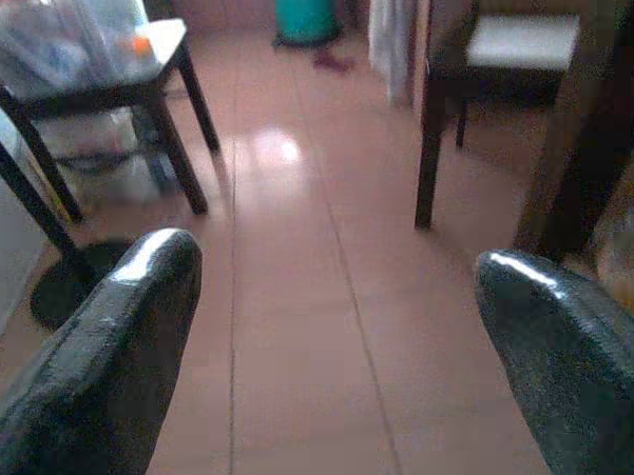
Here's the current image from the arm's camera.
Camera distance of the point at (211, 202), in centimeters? 125.1 centimeters, roughly.
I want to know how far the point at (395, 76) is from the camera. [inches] Roughly 58.6 inches from the viewpoint.
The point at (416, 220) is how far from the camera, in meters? Estimated at 1.090 meters.
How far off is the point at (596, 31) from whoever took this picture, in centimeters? It's 47.5 centimeters away.
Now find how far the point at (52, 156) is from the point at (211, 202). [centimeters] Looks like 42.1 centimeters.
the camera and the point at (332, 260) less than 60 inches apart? yes
